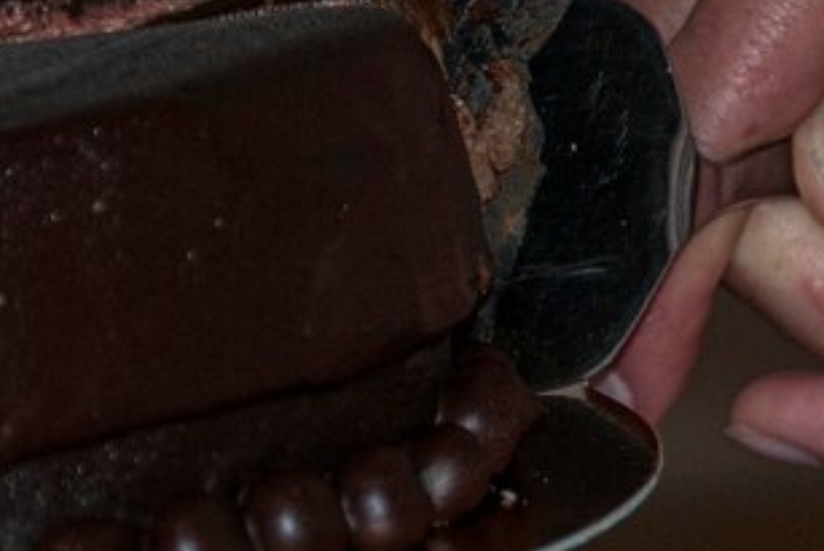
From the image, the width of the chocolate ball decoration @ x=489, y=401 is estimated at 1.4 cm.
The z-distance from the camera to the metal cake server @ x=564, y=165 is 55.9 cm.
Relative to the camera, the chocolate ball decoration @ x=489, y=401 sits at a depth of 49.9 cm.
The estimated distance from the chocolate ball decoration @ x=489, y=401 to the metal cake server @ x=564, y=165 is 6.5 cm.
